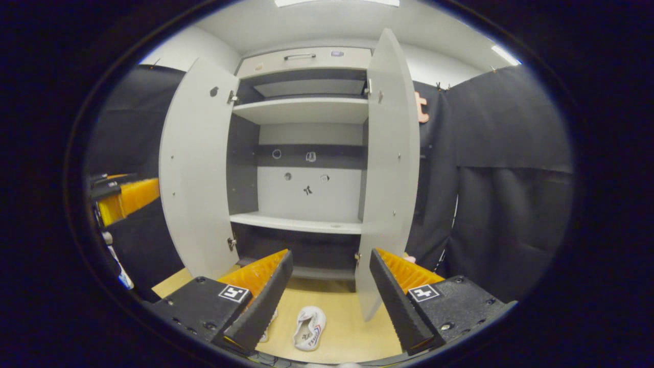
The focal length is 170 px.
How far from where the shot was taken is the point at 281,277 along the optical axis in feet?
0.359

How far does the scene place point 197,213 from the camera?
1.135 feet

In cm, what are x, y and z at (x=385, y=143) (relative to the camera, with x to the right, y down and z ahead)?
(10.9, -9.7, 28.9)

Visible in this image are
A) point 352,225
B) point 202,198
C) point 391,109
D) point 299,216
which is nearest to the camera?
point 391,109

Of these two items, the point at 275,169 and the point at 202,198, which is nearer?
the point at 202,198

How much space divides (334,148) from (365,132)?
0.171 meters

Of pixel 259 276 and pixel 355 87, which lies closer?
pixel 259 276

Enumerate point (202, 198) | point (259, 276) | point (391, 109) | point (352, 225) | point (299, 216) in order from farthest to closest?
point (299, 216) > point (352, 225) > point (202, 198) > point (391, 109) > point (259, 276)

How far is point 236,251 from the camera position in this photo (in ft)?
1.724

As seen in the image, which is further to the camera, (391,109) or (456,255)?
(456,255)

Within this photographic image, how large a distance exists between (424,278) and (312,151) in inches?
27.70

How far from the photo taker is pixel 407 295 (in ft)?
0.220

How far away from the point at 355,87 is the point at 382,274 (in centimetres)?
72.0

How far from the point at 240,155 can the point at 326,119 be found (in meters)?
0.394

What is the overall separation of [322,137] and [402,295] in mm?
724

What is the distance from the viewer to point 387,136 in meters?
0.277

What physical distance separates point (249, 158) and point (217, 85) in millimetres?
400

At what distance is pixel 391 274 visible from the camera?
0.097 meters

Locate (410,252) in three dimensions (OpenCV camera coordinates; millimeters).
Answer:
(620, 556, 1035)

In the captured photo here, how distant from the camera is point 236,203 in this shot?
1.850 feet

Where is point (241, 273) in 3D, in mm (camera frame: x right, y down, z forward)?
(-65, 72, 93)

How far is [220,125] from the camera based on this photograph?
16.09 inches

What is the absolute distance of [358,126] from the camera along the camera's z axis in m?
0.688
